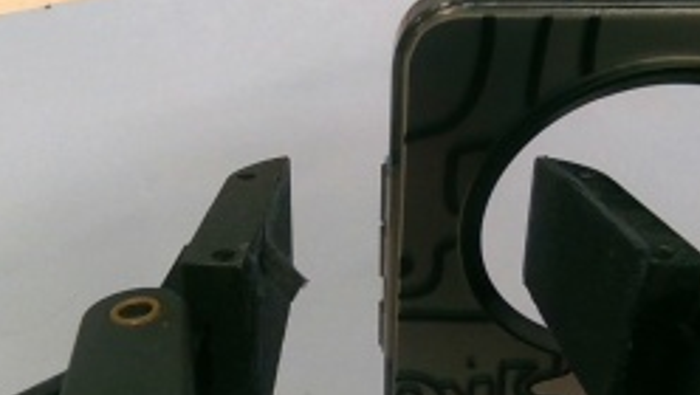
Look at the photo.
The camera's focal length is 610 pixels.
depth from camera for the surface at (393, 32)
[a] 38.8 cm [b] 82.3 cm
[a] 38.8 cm
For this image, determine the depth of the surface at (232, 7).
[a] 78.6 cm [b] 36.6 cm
[b] 36.6 cm
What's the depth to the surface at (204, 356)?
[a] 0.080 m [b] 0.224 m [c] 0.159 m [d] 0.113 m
[a] 0.080 m
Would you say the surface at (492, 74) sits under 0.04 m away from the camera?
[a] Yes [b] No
[b] No
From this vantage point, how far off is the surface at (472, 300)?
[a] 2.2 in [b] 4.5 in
[b] 4.5 in
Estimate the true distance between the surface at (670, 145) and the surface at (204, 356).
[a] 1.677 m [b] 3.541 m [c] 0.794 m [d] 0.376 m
[d] 0.376 m
